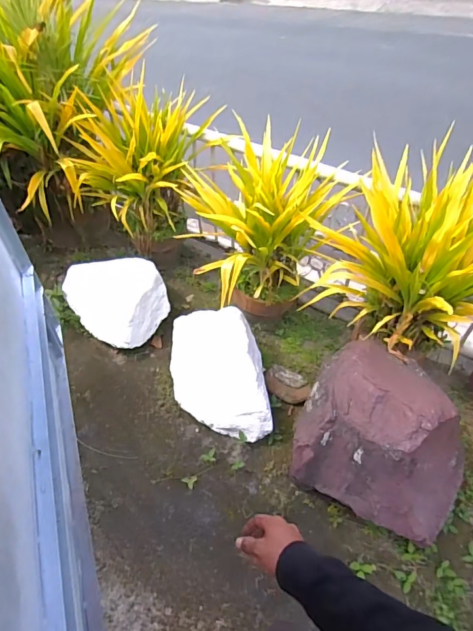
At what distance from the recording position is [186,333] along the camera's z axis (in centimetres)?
189.6

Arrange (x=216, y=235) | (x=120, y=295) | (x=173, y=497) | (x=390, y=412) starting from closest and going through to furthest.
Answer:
(x=390, y=412) → (x=173, y=497) → (x=120, y=295) → (x=216, y=235)

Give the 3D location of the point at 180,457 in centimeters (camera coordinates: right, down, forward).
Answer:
(-22.7, 57.0, 163.5)

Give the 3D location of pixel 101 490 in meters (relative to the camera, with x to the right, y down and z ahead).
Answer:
(-0.511, 0.661, 1.529)

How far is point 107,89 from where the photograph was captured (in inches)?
76.65

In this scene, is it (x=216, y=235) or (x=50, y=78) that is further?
(x=216, y=235)

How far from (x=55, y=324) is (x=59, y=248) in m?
1.66

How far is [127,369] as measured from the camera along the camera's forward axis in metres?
1.94

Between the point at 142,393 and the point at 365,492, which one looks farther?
the point at 142,393

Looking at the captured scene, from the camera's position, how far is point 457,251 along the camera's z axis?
1355mm

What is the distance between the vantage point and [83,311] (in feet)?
6.79

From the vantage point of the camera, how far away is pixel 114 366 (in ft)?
6.38

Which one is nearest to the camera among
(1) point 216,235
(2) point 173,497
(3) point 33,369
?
(3) point 33,369

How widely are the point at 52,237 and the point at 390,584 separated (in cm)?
235.1

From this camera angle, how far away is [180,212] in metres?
2.27

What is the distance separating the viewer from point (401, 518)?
1.25 metres

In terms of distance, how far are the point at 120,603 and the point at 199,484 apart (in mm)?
459

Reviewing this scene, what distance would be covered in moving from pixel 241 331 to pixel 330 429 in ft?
1.97

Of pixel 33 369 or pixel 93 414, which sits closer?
pixel 33 369

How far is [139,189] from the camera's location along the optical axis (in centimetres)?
197.8

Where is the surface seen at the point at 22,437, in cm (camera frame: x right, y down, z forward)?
(-32.3, 18.4, 61.0)

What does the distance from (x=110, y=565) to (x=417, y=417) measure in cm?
110.8

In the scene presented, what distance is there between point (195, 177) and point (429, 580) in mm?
1719
